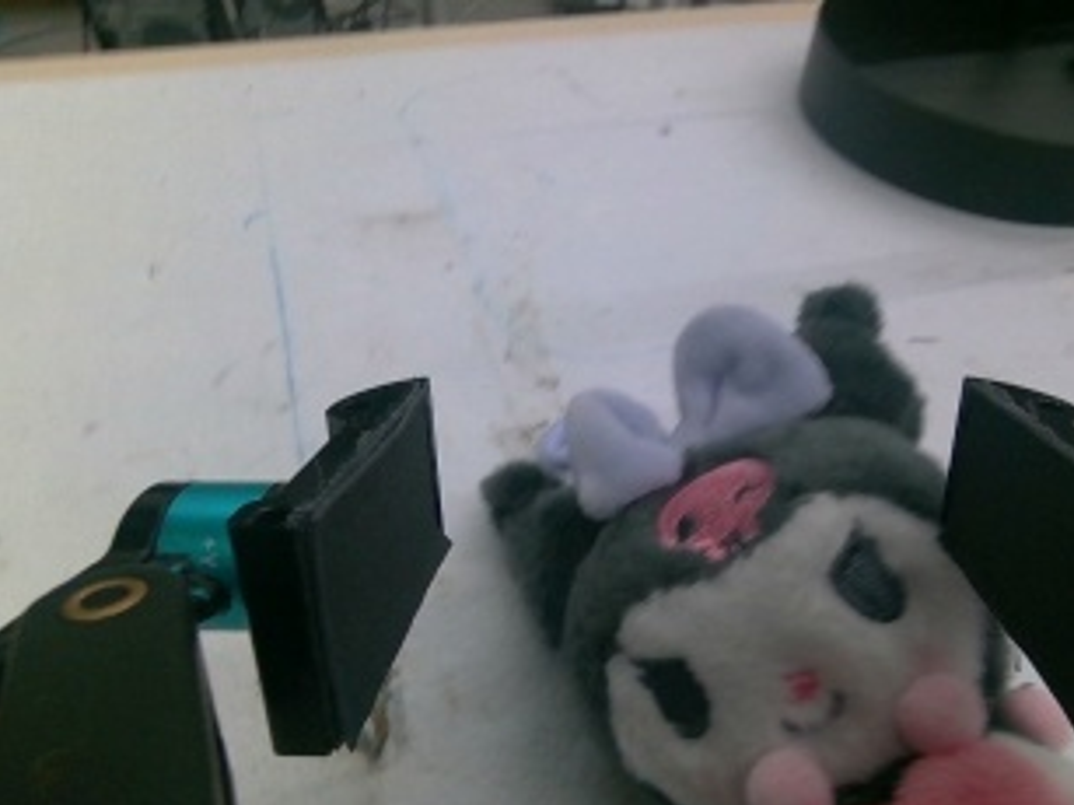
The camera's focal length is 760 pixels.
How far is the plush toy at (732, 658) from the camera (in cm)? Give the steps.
Actual span ≈ 5.3 cm
Edges: (601, 720), (946, 558)
Apparent span = √((946 - 601)² + (720 - 558)²) = 381 px
Depth = focal length × actual span / apparent span = 760 × 5.3 / 381 = 10.6 cm
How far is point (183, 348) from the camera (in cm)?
19.7
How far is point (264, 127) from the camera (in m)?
0.275
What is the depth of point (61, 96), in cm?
28.2
